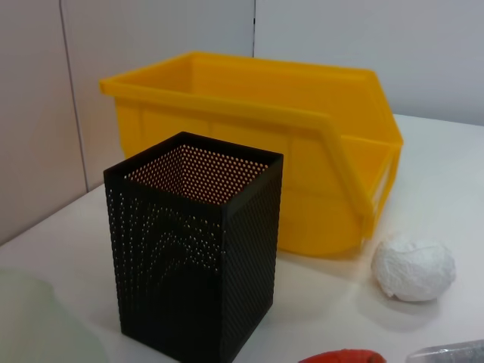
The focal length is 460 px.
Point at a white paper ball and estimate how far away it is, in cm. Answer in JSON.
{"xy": [414, 270], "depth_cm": 29.3}
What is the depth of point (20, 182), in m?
0.37
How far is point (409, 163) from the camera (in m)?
0.52
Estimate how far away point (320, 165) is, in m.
0.31
